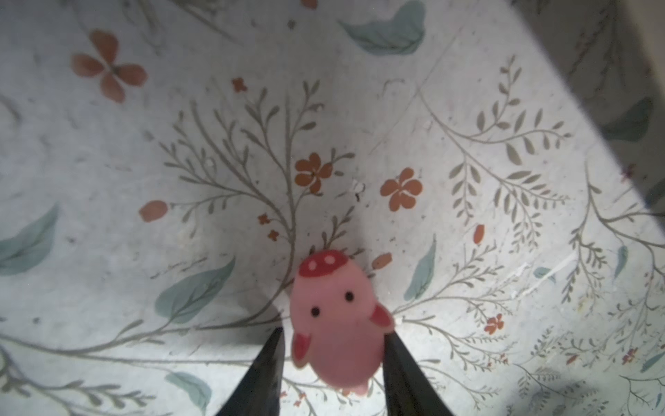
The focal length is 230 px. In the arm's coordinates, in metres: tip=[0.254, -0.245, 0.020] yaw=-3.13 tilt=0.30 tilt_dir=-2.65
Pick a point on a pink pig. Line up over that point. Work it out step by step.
Pink pig: at (340, 319)
Where the gripper would land: (331, 343)
Offset right in the image ≈ 0.000 m
Offset up in the image ≈ 0.020 m
Image right, in the arm's axes = (cos(yaw), sin(yaw)) = (cos(-3.13), sin(-3.13)) = (-1.000, -0.012)
Image up, in the arm's axes = (-sin(yaw), cos(yaw)) = (0.012, -1.000)
Move = offset right × image right + offset up × image up = 0.000 × (-1.000, -0.012) + 0.020 × (0.012, -1.000) = (0.000, -0.020) m
New position = tip + move = (0.254, -0.245) + (0.000, -0.020) = (0.254, -0.265) m
Distance to move = √(0.000² + (-0.020)²) = 0.02000 m
Lined up to begin with (within 0.02 m)? 0.02000 ≥ 0.02, so no
